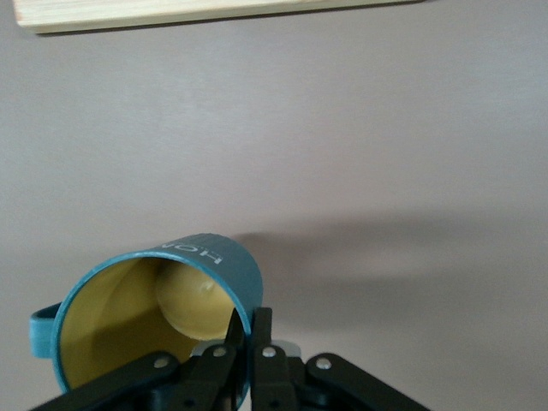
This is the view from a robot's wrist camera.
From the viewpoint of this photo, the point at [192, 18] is 263 mm away.
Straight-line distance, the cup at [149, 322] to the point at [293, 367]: 114 mm.
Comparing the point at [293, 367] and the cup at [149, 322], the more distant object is the cup at [149, 322].
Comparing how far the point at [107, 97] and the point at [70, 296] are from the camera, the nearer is the point at [70, 296].
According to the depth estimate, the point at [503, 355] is 292 mm from the camera.
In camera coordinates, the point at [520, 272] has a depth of 282 mm.
